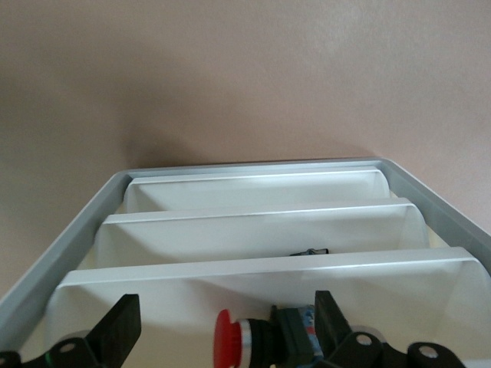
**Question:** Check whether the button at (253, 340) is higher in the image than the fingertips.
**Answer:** no

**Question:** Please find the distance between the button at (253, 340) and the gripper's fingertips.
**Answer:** 28 millimetres

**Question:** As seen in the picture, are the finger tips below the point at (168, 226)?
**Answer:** yes

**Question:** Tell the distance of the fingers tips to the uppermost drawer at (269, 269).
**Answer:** 29 millimetres

